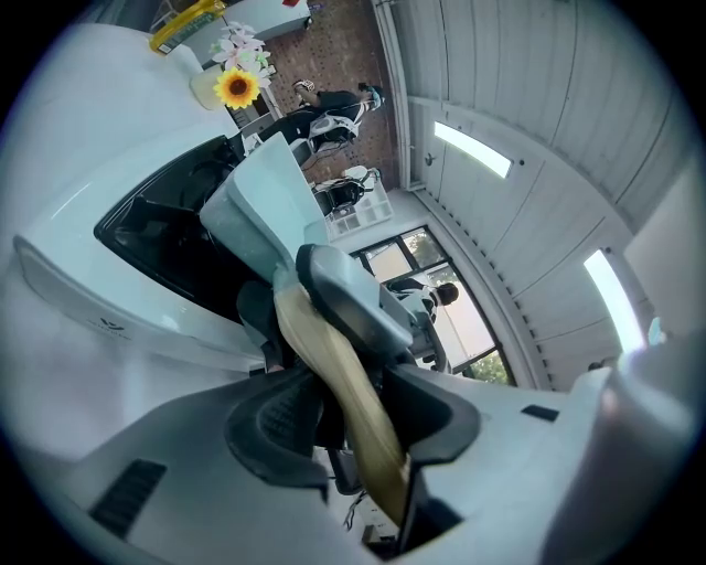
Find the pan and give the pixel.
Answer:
(265, 210)

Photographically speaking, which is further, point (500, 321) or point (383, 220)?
point (383, 220)

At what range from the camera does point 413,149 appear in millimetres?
2827

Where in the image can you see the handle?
[343,386]

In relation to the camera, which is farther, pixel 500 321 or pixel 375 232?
pixel 375 232

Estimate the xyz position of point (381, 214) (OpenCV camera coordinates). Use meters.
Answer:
(0.568, -1.323, 3.065)

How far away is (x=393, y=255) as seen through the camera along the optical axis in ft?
10.800

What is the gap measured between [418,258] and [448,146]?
203.8 cm

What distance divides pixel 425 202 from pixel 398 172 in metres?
0.941

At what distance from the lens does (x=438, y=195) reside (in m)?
2.898

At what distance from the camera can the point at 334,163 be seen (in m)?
2.781

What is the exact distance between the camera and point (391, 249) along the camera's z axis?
3.350m

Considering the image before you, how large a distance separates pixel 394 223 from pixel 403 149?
4.792 feet

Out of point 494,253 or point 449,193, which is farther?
point 449,193

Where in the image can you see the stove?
[166, 241]

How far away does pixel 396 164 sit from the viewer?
3.085m

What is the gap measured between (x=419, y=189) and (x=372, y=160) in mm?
1226

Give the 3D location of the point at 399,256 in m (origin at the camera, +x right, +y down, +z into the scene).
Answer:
(0.963, -0.528, 3.242)

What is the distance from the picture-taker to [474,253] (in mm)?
2432

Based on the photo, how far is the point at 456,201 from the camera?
8.138ft
